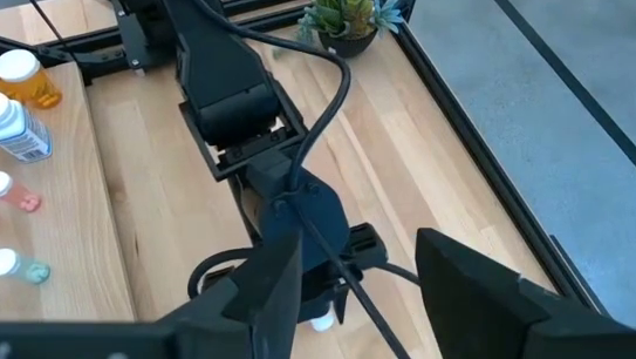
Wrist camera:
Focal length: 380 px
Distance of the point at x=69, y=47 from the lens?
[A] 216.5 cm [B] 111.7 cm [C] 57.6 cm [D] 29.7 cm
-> [C] 57.6 cm
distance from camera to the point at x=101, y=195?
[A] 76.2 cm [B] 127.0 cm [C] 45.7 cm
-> [C] 45.7 cm
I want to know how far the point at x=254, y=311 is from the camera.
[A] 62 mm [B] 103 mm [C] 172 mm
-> [A] 62 mm
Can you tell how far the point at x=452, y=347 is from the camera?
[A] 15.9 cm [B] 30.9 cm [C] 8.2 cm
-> [C] 8.2 cm
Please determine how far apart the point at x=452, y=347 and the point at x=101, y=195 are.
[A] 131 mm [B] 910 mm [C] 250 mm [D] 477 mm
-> [D] 477 mm
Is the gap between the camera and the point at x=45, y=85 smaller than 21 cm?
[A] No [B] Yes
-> [A] No
